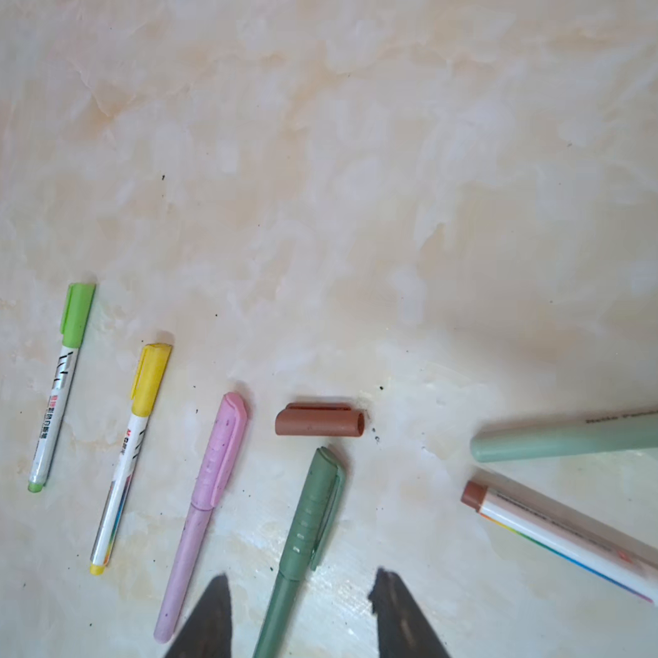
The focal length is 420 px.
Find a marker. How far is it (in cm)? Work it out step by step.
Location: (152, 363)
Edge pixels: (91, 573), (159, 343)
Span in pixels = sqrt((159 - 91)^2 + (573 - 343)^2) = 240 px
True span ≈ 14.1 cm
Distance from the camera = focal length * true span / span in pixels = 420 * 14.1 / 240 = 24.7 cm
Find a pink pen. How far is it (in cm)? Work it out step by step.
Location: (231, 415)
Edge pixels: (162, 642), (239, 395)
Span in pixels = sqrt((239 - 162)^2 + (642 - 395)^2) = 259 px
True span ≈ 13.8 cm
Distance from the camera = focal length * true span / span in pixels = 420 * 13.8 / 259 = 22.4 cm
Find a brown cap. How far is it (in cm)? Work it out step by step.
Location: (327, 420)
Edge pixels: (275, 418), (364, 421)
Span in pixels = sqrt((364 - 275)^2 + (421 - 418)^2) = 89 px
True span ≈ 4.3 cm
Distance from the camera = focal length * true span / span in pixels = 420 * 4.3 / 89 = 20.3 cm
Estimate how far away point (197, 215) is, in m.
0.243
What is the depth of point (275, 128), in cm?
22.0
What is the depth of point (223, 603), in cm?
8.4
